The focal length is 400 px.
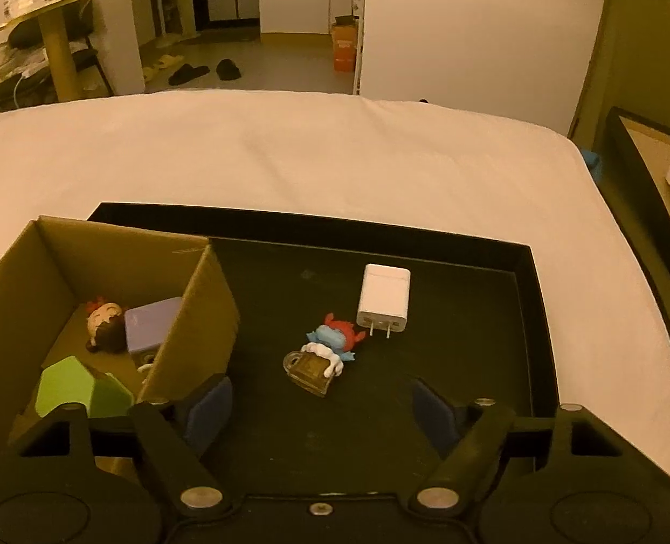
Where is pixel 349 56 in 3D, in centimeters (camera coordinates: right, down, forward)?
(8.0, -112.6, 188.7)

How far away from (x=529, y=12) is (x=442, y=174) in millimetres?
1195

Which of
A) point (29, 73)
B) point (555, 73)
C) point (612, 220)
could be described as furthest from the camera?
point (555, 73)

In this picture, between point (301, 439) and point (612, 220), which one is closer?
point (301, 439)

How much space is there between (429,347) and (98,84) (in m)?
1.798

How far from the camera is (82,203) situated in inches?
15.92

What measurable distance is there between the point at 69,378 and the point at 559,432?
0.778 feet

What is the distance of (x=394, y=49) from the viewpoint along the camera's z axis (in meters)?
1.326

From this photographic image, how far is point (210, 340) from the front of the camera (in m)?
0.216

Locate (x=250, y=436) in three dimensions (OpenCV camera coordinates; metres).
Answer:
(-0.052, 0.102, 0.233)

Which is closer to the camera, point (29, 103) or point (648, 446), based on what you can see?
point (648, 446)

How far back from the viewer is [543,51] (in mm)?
1194

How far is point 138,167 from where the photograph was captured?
0.457m

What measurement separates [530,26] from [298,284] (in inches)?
56.46

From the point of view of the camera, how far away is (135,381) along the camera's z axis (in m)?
0.242

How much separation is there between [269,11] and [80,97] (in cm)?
175.7

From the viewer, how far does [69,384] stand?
7.45 inches

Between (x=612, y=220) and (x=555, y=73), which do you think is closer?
(x=612, y=220)

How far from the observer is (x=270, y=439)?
0.232m

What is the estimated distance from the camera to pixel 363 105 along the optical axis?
1.925ft

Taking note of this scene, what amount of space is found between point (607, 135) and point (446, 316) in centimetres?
52.5

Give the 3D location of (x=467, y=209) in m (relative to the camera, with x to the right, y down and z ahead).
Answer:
(0.139, -0.066, 0.405)

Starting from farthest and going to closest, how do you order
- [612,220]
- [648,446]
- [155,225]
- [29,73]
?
1. [29,73]
2. [612,220]
3. [155,225]
4. [648,446]
